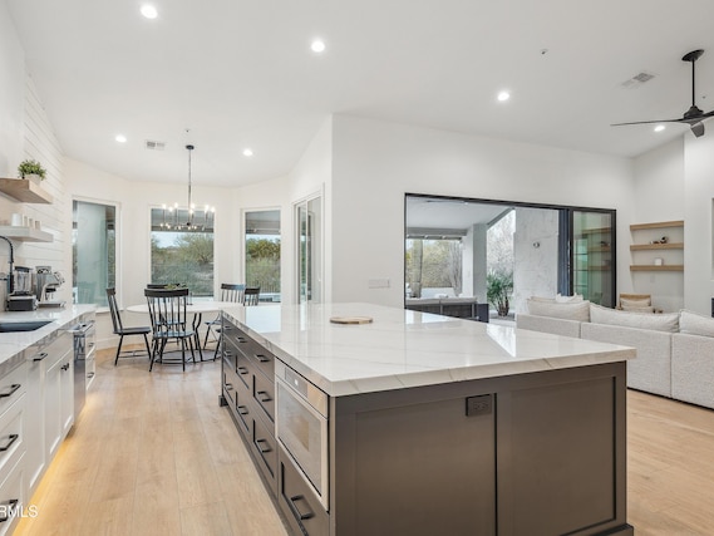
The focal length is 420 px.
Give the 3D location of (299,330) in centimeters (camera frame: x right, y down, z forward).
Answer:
(-30, 32, 219)

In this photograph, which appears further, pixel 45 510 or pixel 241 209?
pixel 241 209

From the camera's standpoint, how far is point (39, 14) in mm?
3345

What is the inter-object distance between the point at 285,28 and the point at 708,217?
6298 millimetres

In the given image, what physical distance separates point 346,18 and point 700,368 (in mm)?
4206

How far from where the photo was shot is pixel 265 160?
6322 mm

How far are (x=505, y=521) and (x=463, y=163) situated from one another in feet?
16.8

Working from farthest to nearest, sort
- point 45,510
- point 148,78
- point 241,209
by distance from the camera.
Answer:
point 241,209
point 148,78
point 45,510

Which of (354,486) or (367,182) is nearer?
(354,486)

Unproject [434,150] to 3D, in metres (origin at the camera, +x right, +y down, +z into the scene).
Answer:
(1.05, -1.59, 5.74)

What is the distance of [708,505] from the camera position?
2.21m

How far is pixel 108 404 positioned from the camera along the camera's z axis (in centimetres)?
383

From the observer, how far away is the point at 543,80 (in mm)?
4852

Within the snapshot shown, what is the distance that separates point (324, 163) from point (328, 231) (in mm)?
883

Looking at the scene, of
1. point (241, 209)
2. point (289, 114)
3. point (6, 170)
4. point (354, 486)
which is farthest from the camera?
point (241, 209)

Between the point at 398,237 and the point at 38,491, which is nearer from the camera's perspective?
the point at 38,491

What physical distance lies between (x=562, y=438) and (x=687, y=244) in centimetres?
631

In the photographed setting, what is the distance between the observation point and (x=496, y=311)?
34.6ft

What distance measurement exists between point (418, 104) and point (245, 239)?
3.93 metres

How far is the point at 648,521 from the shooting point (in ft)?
6.75

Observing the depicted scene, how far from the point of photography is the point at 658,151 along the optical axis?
700cm

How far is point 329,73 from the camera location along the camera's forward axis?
14.1ft

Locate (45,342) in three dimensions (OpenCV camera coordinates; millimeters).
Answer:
(-1625, 387, 2179)
